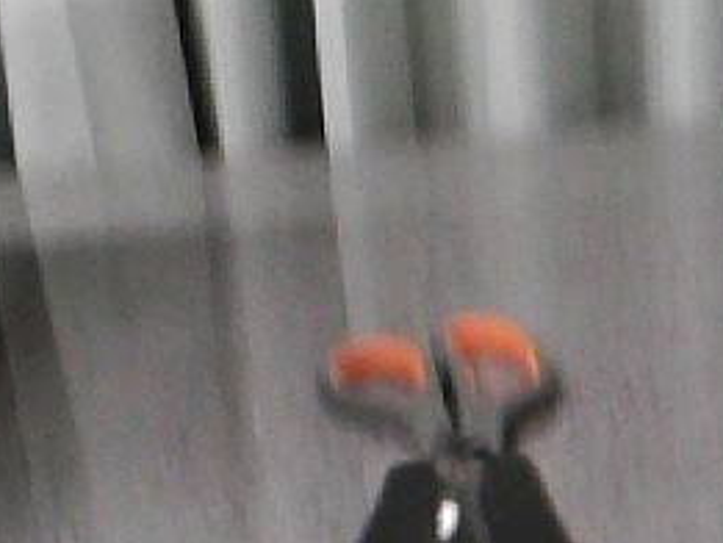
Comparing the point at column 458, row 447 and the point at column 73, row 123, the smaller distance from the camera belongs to the point at column 458, row 447.
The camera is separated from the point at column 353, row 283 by 0.58 metres.
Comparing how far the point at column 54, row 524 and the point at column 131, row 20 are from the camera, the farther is the point at column 131, row 20.
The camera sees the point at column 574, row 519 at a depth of 0.37 metres.
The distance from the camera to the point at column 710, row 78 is 0.80 metres.
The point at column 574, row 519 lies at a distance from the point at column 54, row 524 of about 0.15 metres.
